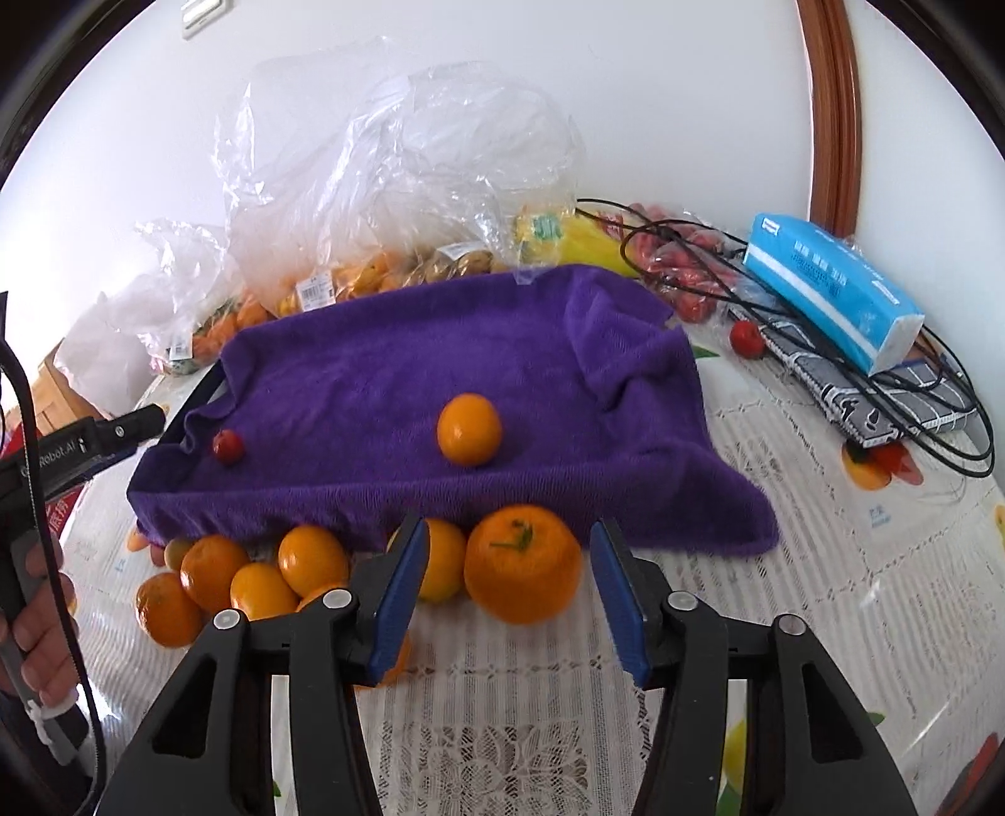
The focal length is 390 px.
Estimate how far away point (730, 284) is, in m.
0.25
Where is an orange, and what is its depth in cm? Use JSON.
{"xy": [525, 559], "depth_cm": 12.0}
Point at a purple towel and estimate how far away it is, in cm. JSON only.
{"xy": [336, 398], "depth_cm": 25.0}
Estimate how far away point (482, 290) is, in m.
0.29
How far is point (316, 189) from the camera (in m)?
0.25
